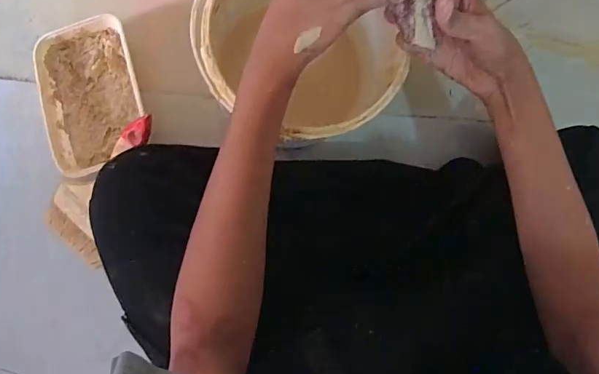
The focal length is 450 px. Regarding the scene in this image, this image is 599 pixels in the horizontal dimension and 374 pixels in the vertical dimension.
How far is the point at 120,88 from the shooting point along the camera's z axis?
49.5cm

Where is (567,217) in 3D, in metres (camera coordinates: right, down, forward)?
(0.218, 0.034, 0.322)

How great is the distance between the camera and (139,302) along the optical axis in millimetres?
393

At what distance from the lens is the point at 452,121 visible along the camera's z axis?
0.570 metres

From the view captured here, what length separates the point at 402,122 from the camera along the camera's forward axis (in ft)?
1.851

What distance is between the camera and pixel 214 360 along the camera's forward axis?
1.002 ft

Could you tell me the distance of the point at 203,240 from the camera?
1.059 ft

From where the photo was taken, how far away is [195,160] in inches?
15.27

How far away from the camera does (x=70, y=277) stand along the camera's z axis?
495 millimetres

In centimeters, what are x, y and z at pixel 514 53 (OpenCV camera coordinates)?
(17.7, -10.4, 32.5)

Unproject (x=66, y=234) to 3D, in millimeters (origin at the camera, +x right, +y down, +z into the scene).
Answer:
(-280, 68, 490)

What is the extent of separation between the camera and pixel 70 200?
18.48 inches
